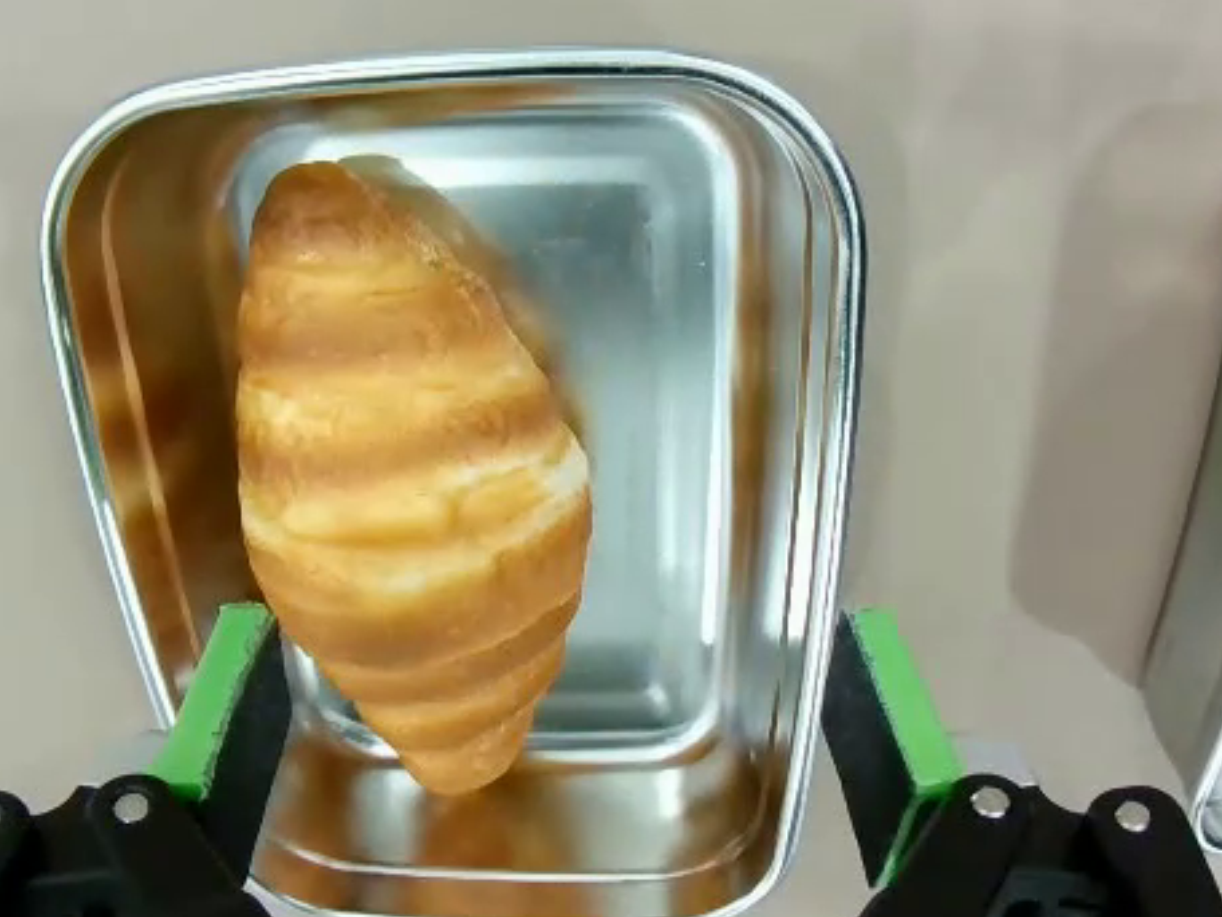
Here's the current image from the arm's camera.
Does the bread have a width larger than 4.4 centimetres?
yes
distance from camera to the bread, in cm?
16.7 centimetres
